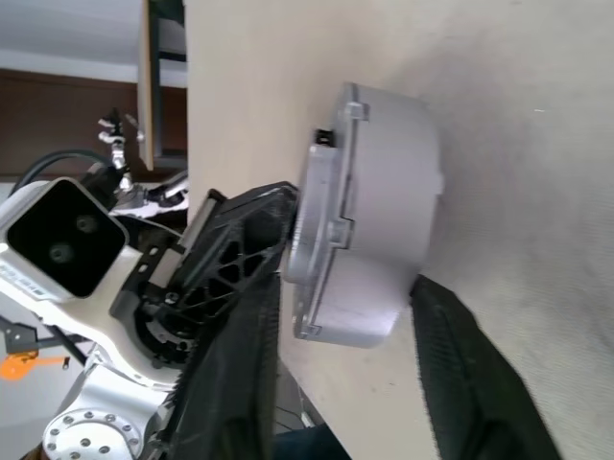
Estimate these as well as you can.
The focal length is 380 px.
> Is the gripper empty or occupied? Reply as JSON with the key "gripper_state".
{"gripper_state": "occupied"}
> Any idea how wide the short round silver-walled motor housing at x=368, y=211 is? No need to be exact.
3 cm
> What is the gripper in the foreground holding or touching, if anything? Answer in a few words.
A grey metal-looking housing
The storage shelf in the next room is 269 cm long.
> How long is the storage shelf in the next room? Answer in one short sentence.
The storage shelf in the next room is 269 cm long.
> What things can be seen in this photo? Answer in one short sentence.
A grey metal-looking housing, black gripper fingers, a white and black robot arm with a camera-like unit, and a pale tabletop are in view.
